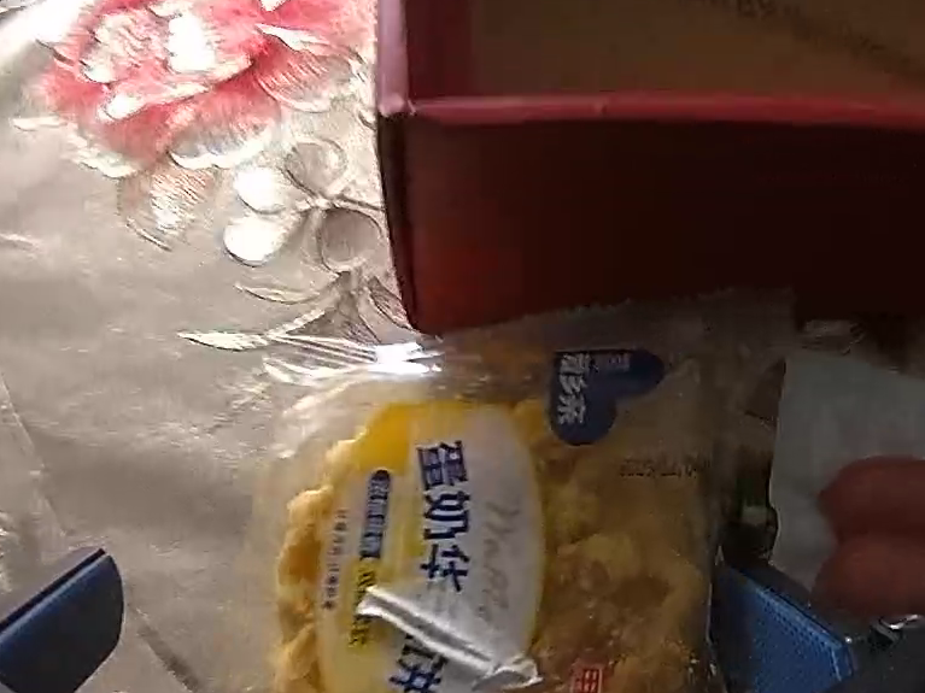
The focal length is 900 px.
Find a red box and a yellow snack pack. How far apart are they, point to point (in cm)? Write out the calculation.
Red box: pixel (865, 34), depth ≈ 23.4 cm
Yellow snack pack: pixel (497, 517), depth ≈ 13.6 cm
Offset across the image ≈ 17.2 cm
Depth offset = 23.4 − 13.6 = 9.8 cm
Total distance = √(offset across the image² + depth offset²) = √(17.2² + 9.8²) = 19.8 cm
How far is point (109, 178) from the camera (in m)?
0.221
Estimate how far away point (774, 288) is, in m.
0.172
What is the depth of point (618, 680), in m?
0.125
